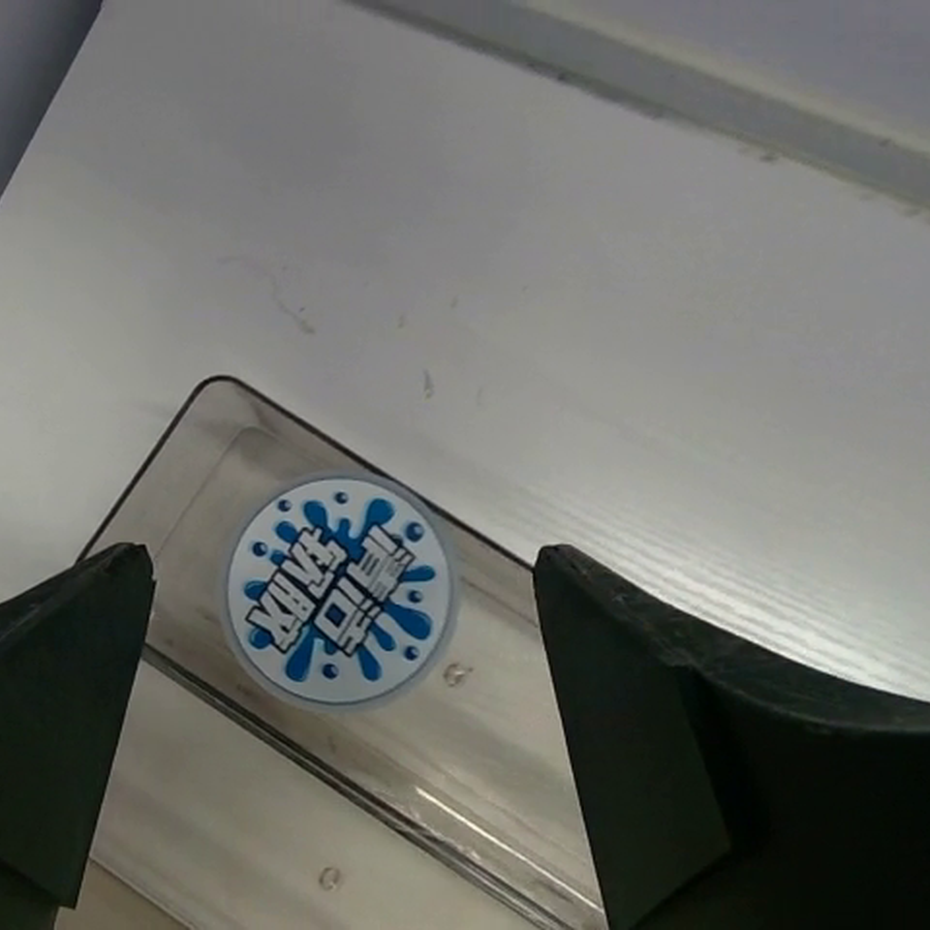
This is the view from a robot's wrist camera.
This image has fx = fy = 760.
Q1. Distance of the round jar from the lens?
A1. 7.8 inches

Q2. The round jar width?
A2. 2.3 inches

